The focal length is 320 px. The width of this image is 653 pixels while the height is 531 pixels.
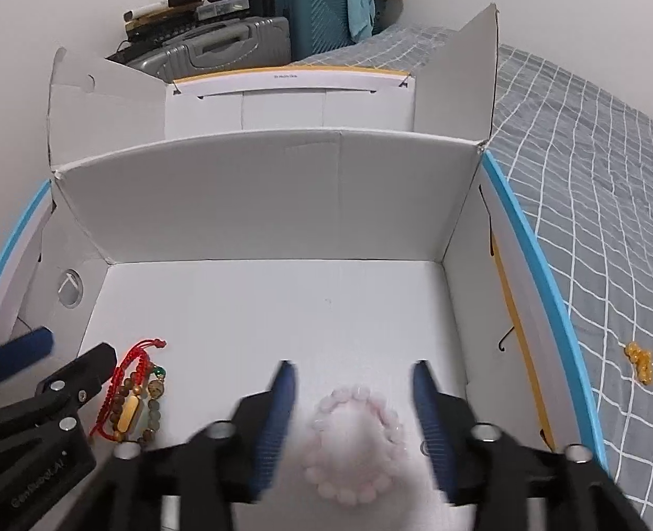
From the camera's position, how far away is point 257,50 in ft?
2.190

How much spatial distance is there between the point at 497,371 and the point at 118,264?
34.0 centimetres

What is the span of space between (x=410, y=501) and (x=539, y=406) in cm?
10.5

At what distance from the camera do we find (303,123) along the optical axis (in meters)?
0.393

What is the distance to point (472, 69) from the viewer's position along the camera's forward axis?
20.0cm

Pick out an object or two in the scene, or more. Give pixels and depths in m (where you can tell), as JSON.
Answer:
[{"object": "white box", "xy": [265, 201], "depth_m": 0.229}, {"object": "bed", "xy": [636, 185]}, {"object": "pink bead bracelet", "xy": [357, 446]}]

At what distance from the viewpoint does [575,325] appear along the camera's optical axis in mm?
224

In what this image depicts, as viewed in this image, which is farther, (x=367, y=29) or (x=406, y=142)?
(x=367, y=29)

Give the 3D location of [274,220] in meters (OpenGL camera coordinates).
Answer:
(-0.040, 0.034, -0.243)

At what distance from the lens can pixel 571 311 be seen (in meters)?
0.234

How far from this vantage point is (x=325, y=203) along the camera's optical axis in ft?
0.755

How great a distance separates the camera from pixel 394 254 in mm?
270

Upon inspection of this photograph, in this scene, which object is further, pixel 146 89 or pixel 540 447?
pixel 146 89

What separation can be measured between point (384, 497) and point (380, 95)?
1.414 ft

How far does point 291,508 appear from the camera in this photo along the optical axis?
0.158m

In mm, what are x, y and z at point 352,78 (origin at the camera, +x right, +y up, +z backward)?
(28, 247, -374)

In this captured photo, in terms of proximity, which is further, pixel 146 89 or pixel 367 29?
pixel 367 29

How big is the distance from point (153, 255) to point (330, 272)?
168 millimetres
